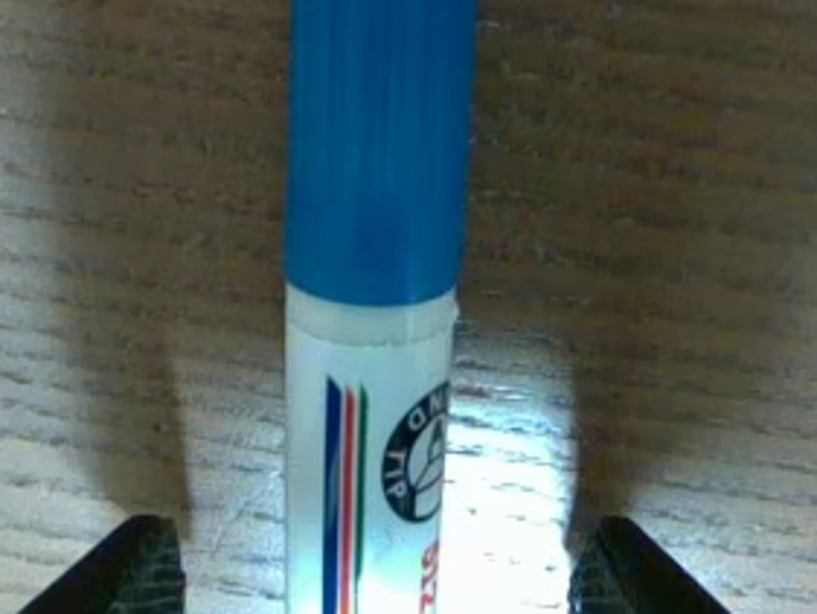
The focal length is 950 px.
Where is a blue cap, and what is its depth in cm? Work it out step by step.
Pixel: (388, 146)
Edge pixels: (291, 44), (471, 49)
Size in the image = √((471 - 291)² + (49 - 44)²) = 180 px
Actual size ≈ 1.4 cm
Distance from the camera = focal length × actual size / size in the image = 950 × 1.4 / 180 = 7.4 cm
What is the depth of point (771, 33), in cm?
8.1
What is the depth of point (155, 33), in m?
0.084
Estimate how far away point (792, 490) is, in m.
0.095
